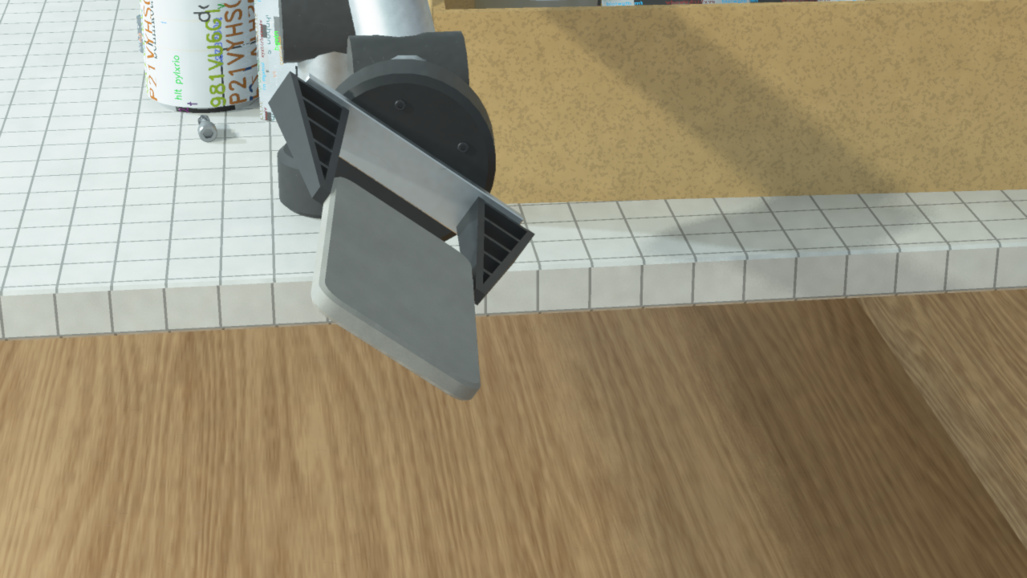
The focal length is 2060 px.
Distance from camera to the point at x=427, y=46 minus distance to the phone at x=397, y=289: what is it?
approximately 0.9 ft
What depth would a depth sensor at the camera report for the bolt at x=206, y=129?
approximately 4.4 ft
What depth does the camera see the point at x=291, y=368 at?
approximately 8.3 ft
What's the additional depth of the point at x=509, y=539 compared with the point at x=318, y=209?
approximately 3.0 ft
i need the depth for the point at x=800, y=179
approximately 4.1 ft
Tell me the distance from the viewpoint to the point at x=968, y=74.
approximately 4.1 ft
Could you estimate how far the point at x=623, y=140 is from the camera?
approximately 4.1 ft
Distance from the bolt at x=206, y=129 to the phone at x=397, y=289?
approximately 2.1 ft
